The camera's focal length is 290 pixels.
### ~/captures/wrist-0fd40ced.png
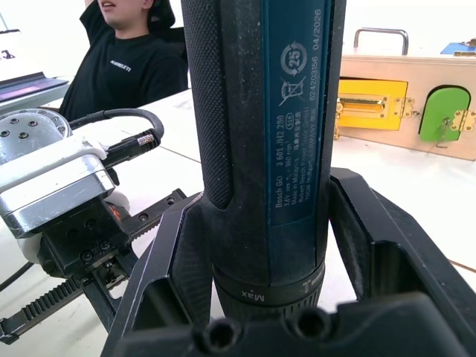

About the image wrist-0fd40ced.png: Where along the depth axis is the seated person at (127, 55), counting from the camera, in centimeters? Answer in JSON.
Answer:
{"value_cm": 92.0}
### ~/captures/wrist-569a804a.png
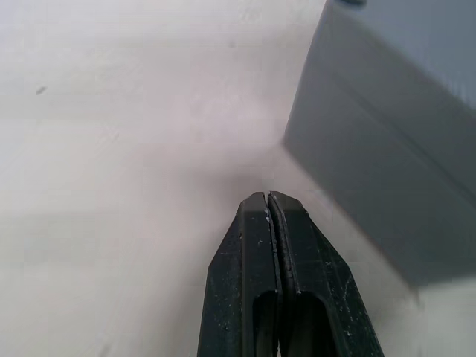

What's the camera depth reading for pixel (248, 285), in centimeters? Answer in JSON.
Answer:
{"value_cm": 5.9}
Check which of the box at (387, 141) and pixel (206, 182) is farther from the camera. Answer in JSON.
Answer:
{"value": "pixel (206, 182)"}
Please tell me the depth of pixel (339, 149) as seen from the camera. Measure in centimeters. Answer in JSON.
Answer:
{"value_cm": 8.9}
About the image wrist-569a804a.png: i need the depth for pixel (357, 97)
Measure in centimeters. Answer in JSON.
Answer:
{"value_cm": 7.2}
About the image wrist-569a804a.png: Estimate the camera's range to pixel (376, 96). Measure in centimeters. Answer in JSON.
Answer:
{"value_cm": 6.8}
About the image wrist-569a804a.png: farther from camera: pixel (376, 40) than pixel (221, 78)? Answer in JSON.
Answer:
{"value": false}
